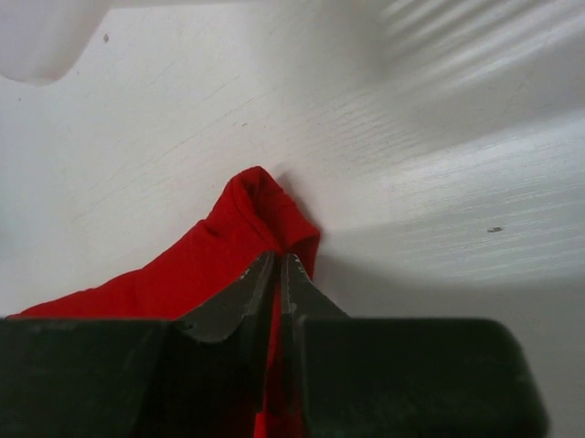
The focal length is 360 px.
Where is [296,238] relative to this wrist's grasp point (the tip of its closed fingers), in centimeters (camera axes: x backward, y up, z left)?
(0.0, 1.1, -0.8)

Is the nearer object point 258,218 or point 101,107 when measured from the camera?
point 258,218

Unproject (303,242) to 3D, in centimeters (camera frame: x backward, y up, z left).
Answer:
(-15.3, -0.8, -0.5)

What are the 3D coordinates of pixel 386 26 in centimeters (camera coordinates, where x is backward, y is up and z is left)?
(-12.6, 7.0, -3.3)

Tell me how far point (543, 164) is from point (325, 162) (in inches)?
3.02

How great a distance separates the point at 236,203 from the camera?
157 mm

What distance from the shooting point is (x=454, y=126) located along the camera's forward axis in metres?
0.117

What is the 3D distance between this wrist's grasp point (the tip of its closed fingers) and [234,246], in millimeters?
29

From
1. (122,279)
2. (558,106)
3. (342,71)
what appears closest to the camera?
(558,106)

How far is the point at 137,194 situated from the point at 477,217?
8.79 inches

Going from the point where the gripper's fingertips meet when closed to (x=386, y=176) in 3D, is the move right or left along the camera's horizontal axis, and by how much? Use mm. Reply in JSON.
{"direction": "right", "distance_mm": 42}

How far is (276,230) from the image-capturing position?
15.1 centimetres

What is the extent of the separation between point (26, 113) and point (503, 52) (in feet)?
1.466

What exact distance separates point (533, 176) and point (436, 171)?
0.029 metres

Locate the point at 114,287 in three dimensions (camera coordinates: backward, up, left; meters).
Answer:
(-0.265, -0.047, 0.133)

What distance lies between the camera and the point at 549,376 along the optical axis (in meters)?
0.112

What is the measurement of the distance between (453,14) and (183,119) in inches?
5.92

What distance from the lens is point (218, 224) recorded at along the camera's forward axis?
0.173m

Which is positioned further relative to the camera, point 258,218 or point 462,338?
point 258,218

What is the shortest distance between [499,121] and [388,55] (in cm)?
4.5

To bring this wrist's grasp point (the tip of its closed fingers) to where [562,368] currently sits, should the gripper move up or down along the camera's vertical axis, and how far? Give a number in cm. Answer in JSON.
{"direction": "down", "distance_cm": 2.8}

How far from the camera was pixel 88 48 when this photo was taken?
0.267m

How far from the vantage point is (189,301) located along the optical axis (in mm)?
204

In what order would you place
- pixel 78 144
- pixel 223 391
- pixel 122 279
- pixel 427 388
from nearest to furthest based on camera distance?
pixel 427 388 → pixel 223 391 → pixel 122 279 → pixel 78 144

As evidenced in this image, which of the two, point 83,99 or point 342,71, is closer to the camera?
point 342,71

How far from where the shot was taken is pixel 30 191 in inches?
16.50

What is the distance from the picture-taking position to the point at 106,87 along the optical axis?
0.260 meters
